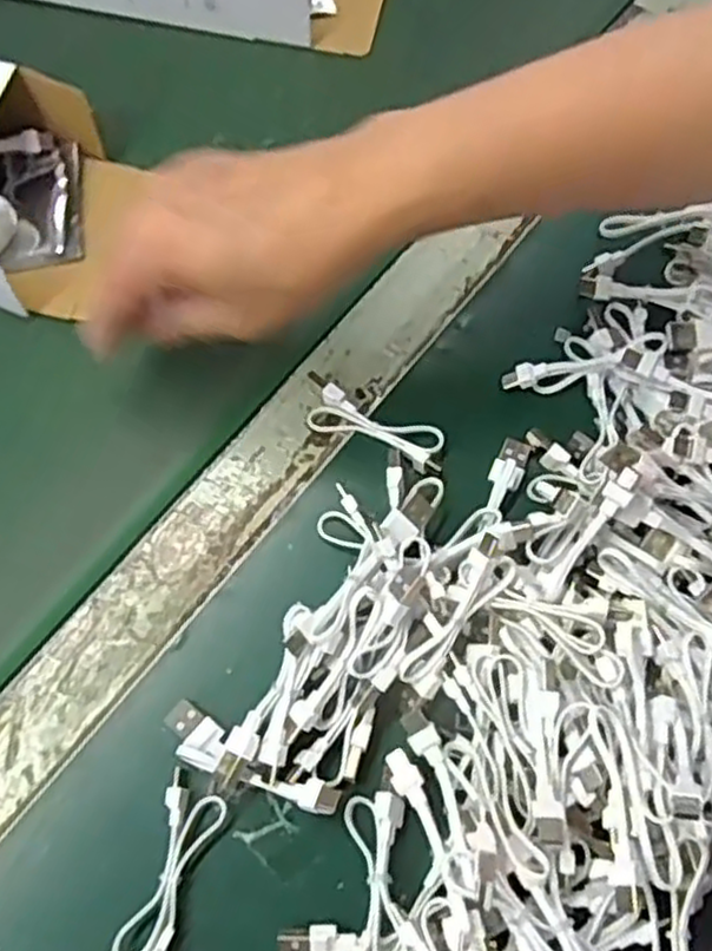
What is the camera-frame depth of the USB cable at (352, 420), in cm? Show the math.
Edge pixels: (308, 412), (440, 469)
Physical span parallel to the image plane ≈ 6.6 cm
Span in the image = sqrt((440 - 308)^2 + (469 - 412)^2) = 144 px
Focal length ≈ 830 px
Distance from the camera = focal length * physical span / span in the image = 830 * 6.6 / 144 = 38.0 cm
